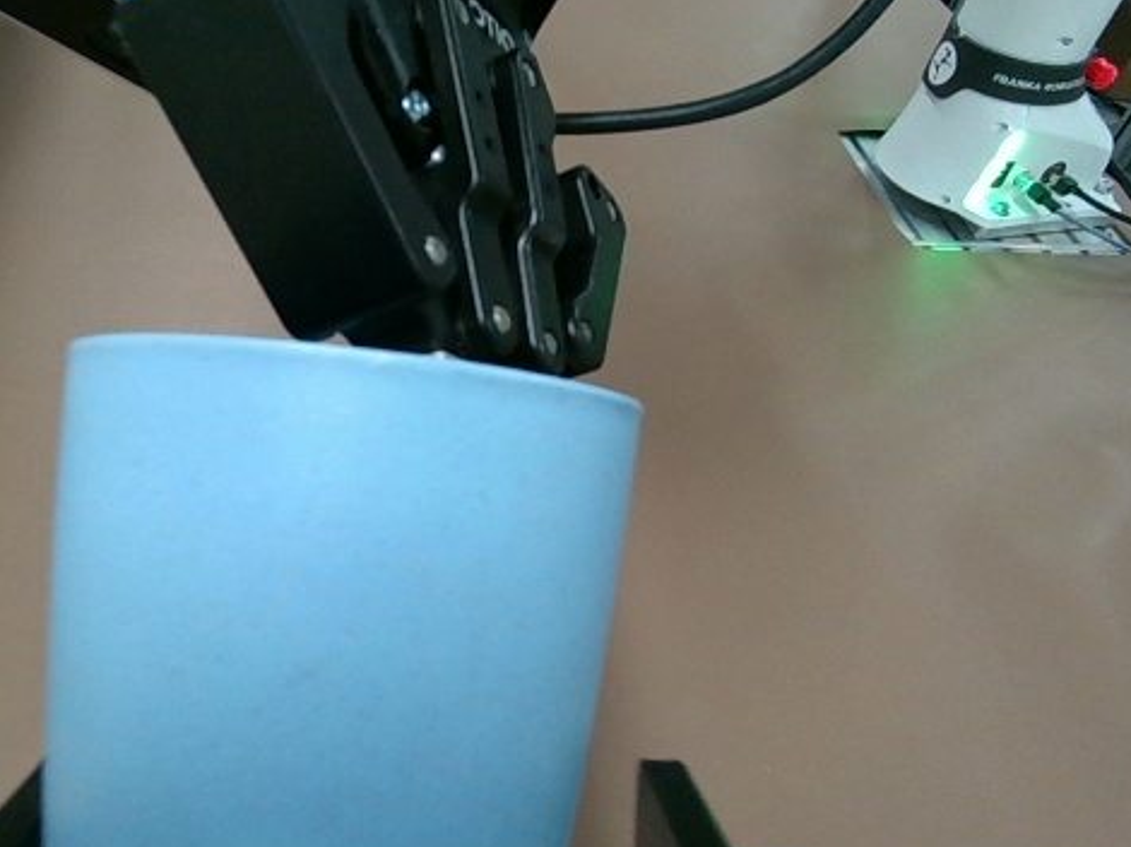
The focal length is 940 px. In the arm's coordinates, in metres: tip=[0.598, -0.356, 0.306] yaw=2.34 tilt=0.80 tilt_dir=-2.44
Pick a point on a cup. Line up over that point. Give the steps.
Cup: pixel (338, 655)
Spot straight below the gripper: (370, 777)
Error right in the image ≈ -0.004 m
Error up in the image ≈ -0.009 m, after correcting for the viewing angle (in raw pixels, the point is above the landing spot)
Image right, in the arm's axes = (cos(yaw), sin(yaw)) = (cos(2.34), sin(2.34)) = (-0.696, 0.718)
Image up, in the arm's axes = (-sin(yaw), cos(yaw)) = (-0.718, -0.696)
Move = error right × image right + error up × image up = -0.004 × (-0.696, 0.718) + (-0.009) × (-0.718, -0.696) = (0.009, 0.003) m
Goal = tip + move = (0.598, -0.356) + (0.009, 0.003) = (0.607, -0.353) m
Distance to move = √(0.009² + 0.003²) = 0.009 m
Lined up before moving (within 0.02 m)? 0.009 < 0.02, so yes
